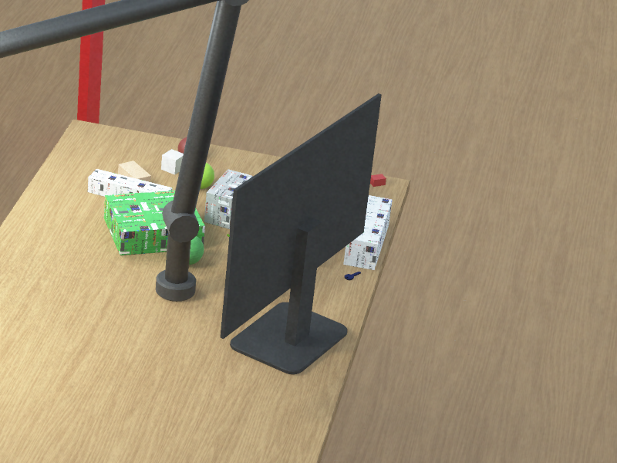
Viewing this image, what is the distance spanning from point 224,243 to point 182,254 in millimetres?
276

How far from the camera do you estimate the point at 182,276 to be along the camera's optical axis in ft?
13.802

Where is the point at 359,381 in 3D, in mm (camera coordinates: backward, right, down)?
(-5423, 136, 404)

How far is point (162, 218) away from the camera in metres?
4.388

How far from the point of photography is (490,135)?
22.165 feet

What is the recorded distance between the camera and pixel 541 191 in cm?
644.9

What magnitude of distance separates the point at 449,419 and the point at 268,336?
1.306 m

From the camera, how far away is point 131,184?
4.549 metres

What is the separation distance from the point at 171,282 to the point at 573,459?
4.841 ft

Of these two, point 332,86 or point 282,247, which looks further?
point 332,86

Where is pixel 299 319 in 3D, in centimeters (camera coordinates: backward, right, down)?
(-407.2, -1.8, 17.9)

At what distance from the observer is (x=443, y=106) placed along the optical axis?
22.677 ft

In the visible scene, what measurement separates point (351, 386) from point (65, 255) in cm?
129.7

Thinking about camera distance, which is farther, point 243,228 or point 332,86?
point 332,86

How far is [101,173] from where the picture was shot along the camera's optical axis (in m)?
4.578

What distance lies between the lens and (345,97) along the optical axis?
6.894m

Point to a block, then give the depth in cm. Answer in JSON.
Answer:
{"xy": [171, 161], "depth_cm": 467.6}

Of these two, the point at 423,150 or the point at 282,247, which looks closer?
the point at 282,247
